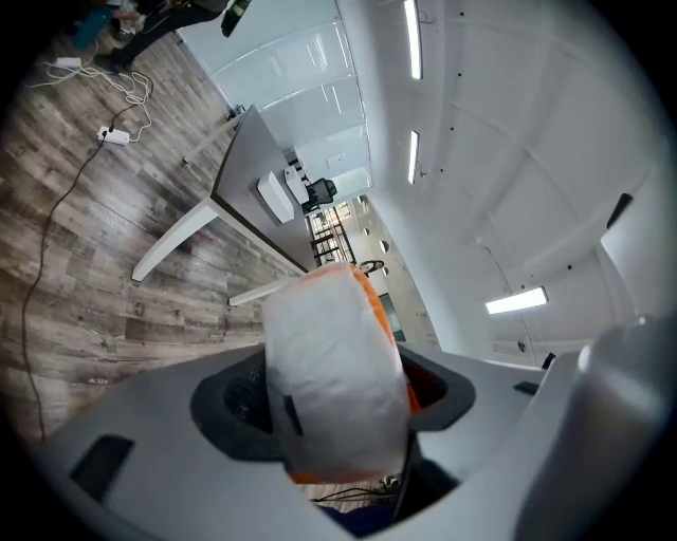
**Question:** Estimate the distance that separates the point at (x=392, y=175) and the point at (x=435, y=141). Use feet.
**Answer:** Somewhere around 6.1 feet.

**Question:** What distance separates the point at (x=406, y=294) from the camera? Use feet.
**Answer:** The point at (x=406, y=294) sits about 16.8 feet away.

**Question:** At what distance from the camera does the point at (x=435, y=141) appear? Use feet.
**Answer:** 8.0 feet, roughly.

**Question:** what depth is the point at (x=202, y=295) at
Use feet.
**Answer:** It's roughly 2.8 feet from the lens.

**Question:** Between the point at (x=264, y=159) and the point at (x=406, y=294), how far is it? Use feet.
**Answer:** Roughly 17.6 feet.

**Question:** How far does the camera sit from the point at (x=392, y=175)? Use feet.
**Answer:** 14.0 feet from the camera.

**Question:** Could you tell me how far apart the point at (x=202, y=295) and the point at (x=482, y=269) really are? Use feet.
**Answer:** Around 15.1 feet, point to point.

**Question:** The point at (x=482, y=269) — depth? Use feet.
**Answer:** I'd estimate 9.4 feet.

